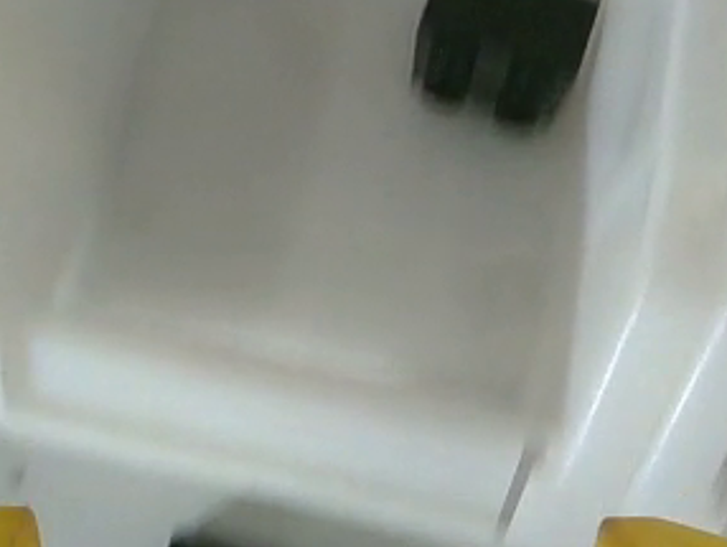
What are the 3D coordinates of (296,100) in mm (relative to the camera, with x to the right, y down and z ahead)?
(-15, -39, 221)

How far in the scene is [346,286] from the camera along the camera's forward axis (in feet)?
0.705

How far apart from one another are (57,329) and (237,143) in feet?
0.221

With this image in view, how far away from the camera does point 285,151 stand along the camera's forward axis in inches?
8.63

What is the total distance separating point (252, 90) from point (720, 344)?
122 mm

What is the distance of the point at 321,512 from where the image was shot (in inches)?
8.24

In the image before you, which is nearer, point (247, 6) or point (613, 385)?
point (613, 385)

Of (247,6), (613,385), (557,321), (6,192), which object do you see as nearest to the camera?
(613,385)

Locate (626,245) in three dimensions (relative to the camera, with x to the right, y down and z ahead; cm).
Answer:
(3.9, -0.4, 15.1)

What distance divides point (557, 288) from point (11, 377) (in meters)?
0.109

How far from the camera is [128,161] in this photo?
21.9 centimetres

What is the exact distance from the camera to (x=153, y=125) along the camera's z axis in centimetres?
22.0

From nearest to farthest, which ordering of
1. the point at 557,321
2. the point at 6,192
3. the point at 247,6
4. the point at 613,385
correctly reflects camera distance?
the point at 613,385 < the point at 6,192 < the point at 557,321 < the point at 247,6

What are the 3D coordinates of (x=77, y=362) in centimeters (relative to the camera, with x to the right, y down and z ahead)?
(-4.9, 1.5, 17.0)

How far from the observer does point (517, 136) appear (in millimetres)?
219

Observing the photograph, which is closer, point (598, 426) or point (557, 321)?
point (598, 426)

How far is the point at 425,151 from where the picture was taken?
219mm

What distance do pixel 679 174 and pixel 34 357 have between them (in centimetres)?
10.9

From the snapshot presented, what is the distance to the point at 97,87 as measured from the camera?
0.200 metres

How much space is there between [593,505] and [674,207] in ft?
0.175

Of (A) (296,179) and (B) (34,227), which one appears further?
(A) (296,179)

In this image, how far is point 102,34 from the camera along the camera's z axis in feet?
0.643
